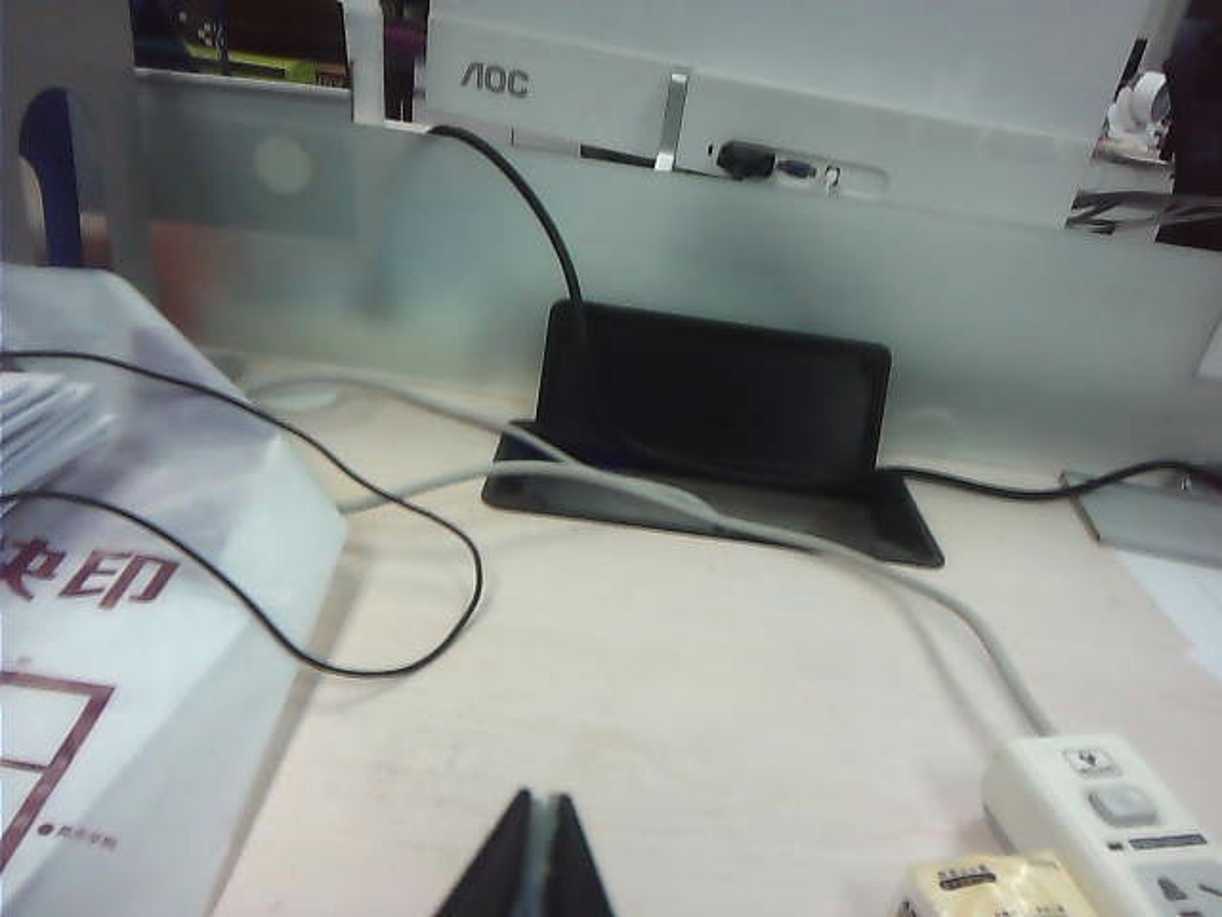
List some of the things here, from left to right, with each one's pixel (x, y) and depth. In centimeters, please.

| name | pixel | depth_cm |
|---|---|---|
| white plastic bag | [142, 703] | 29.2 |
| black cable | [466, 136] | 52.5 |
| white power strip | [1131, 847] | 28.2 |
| black cable | [1196, 470] | 60.9 |

